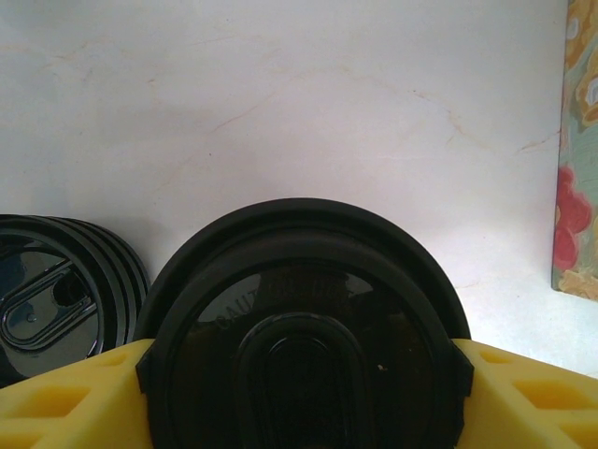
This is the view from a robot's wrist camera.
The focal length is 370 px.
Determine the distance from the coffee cup near [304, 281] to the table near [279, 94].
147 mm.
Checking: how far is the table near [279, 94] from my camera right now?
202 mm.
Say the depth of the coffee cup near [304, 281].
81 mm.
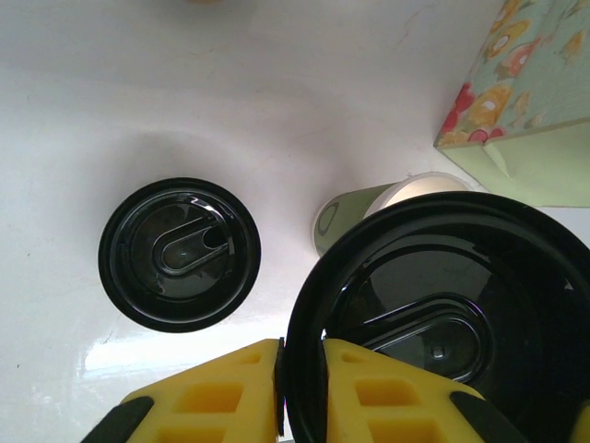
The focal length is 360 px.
Determine the distance from the point at [292, 226] to the paper cup near [346, 217].
73 mm.
Checking: how far is the paper cup near [346, 217] from my camera right now?
223 mm.
Say the depth of the point at [346, 118].
297 mm.
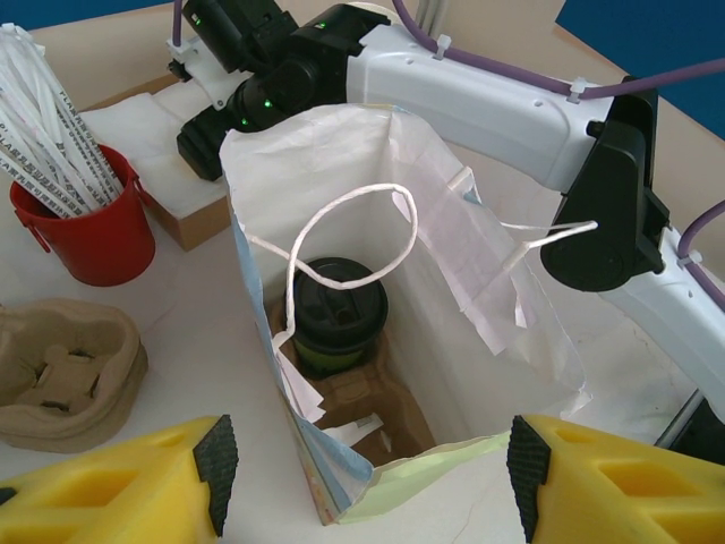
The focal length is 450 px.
Determine the distance from the point at [344, 364] to the brown moulded cup carrier near [68, 367].
233 mm.
Checking: how far is the point at [341, 349] from my camera right now?
355 mm.
Say the depth of the brown moulded cup carrier near [68, 367].
370 mm.
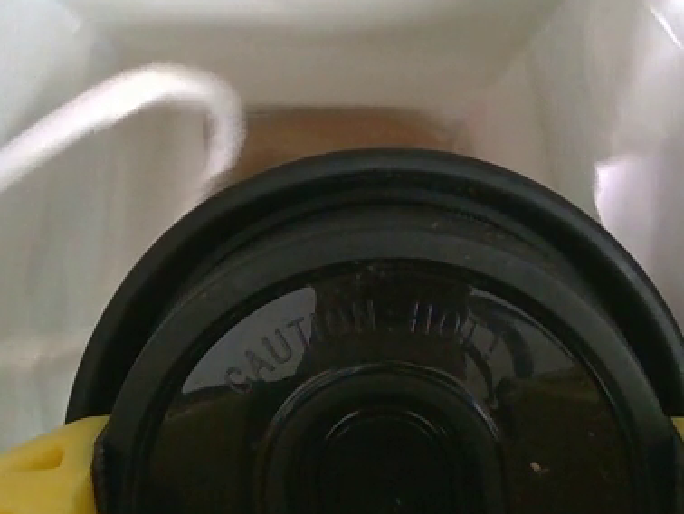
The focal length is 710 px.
Determine the distance from the cup near [384, 384] to the point at [205, 391].
20 mm.
Checking: how far is the cup near [384, 384] from my camera right now?
82 mm.
Say the depth of the point at [409, 429].
83 mm.
